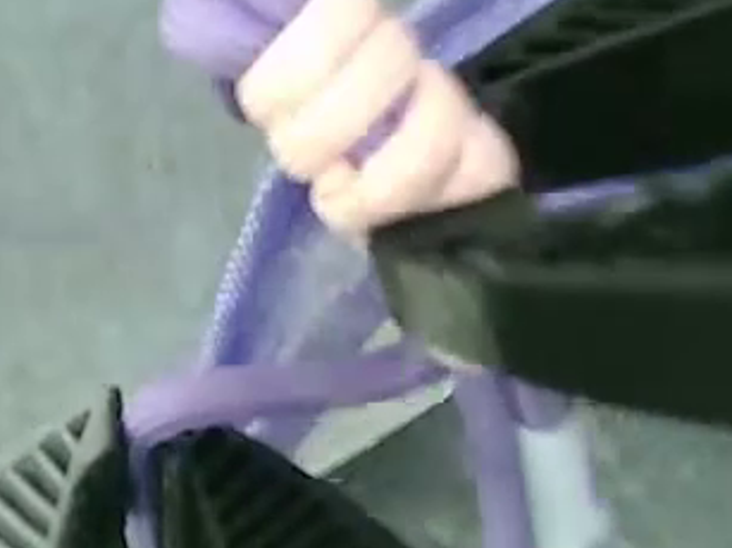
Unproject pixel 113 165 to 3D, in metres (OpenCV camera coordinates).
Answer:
(-0.097, -0.042, 0.407)

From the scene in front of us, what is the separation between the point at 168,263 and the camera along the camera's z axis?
0.373m

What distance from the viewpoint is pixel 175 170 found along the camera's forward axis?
403mm

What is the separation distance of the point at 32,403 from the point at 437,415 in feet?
0.422

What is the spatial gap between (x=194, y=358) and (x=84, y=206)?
3.44 inches

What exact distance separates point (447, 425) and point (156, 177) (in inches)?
5.97

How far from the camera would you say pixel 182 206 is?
39.0cm

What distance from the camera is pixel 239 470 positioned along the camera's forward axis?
121mm

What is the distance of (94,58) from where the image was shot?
451 mm

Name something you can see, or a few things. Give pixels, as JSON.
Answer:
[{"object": "charm", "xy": [370, 120]}, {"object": "pouch", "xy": [275, 387]}]

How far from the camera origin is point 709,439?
317mm

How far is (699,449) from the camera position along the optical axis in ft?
1.034

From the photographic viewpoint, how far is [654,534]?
0.300 metres

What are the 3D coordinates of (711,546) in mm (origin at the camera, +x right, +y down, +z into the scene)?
(88, 70, 297)
